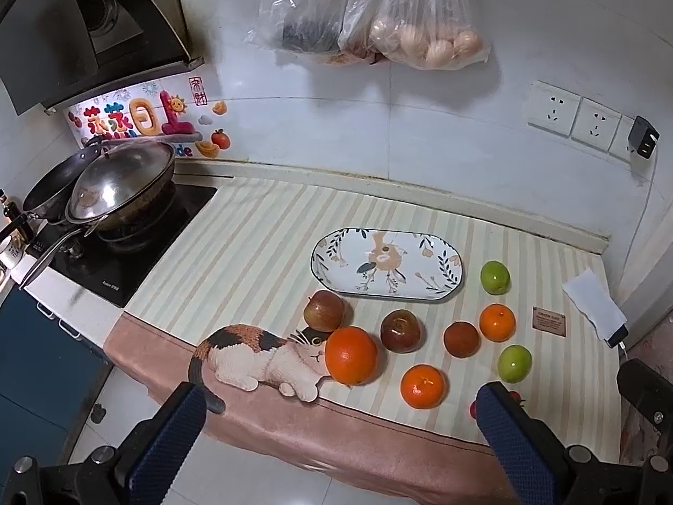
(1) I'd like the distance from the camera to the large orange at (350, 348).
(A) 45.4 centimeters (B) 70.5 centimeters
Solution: A
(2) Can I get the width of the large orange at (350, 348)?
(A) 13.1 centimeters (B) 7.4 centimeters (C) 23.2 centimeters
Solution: B
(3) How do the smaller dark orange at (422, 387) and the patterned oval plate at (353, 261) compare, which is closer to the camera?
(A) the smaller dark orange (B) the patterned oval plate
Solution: A
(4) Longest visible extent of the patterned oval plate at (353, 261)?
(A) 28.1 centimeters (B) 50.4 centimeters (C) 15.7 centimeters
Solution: A
